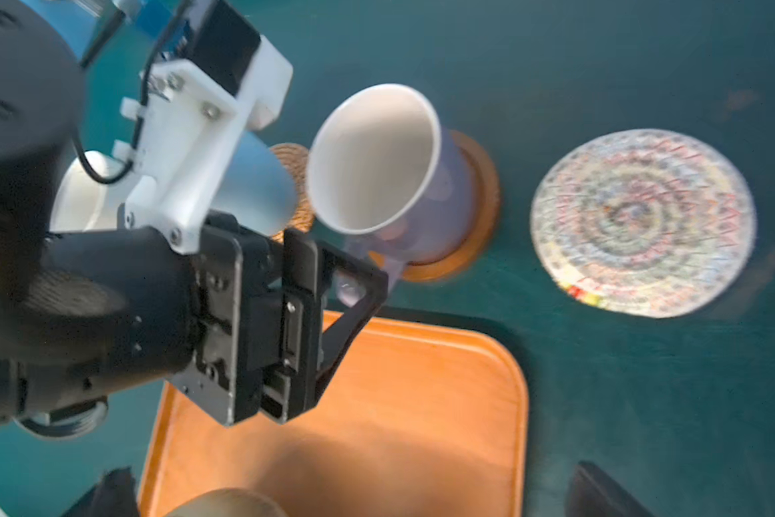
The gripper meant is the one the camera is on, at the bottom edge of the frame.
range to the brown wooden coaster at (420, 272) from gripper tips	9.1 in
range to the tray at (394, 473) from gripper tips	8.7 in
